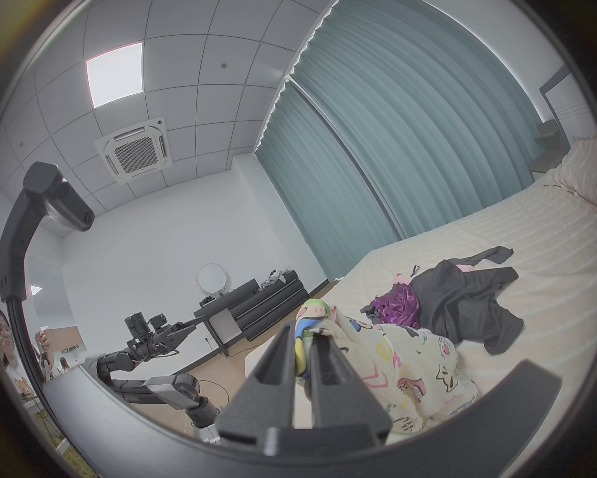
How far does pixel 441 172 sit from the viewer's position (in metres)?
1.012

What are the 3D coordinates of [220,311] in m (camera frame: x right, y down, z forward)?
(-1.166, 1.095, 2.170)

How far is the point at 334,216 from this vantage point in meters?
2.135

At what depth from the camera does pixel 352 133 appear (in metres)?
1.468

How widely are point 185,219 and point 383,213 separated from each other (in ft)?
9.629

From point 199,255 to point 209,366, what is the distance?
5.519 feet

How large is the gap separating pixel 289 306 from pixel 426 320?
7.484 ft

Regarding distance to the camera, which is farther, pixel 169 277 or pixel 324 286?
pixel 324 286

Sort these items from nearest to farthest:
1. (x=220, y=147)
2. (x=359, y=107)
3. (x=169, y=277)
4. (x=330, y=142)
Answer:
(x=359, y=107), (x=330, y=142), (x=169, y=277), (x=220, y=147)

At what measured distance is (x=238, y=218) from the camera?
2.813 metres

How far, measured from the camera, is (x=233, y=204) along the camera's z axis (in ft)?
9.353

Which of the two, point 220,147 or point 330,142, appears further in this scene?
point 220,147

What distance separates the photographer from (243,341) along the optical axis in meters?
2.116

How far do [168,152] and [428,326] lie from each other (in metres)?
3.017

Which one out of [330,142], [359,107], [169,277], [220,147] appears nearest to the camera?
[359,107]

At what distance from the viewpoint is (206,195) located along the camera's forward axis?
2670 millimetres

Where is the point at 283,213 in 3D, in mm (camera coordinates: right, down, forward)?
(-260, -455, 2833)

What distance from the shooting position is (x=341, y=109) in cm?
140.5

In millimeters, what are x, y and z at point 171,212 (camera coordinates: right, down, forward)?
(-2164, -456, 2306)

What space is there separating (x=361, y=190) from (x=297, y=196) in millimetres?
1139

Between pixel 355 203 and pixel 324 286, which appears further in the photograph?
pixel 324 286

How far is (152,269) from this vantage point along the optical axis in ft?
6.341

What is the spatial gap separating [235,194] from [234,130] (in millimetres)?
1161
